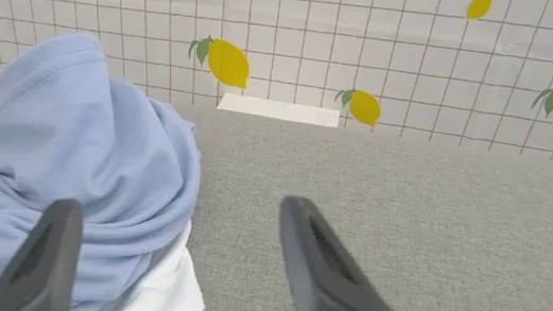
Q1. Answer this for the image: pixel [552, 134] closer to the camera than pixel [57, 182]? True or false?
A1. false

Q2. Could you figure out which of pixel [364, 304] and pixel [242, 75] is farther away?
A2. pixel [242, 75]

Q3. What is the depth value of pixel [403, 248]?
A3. 13.6 inches

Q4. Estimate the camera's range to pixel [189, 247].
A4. 12.4 inches

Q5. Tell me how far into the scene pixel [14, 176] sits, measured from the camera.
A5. 10.3 inches

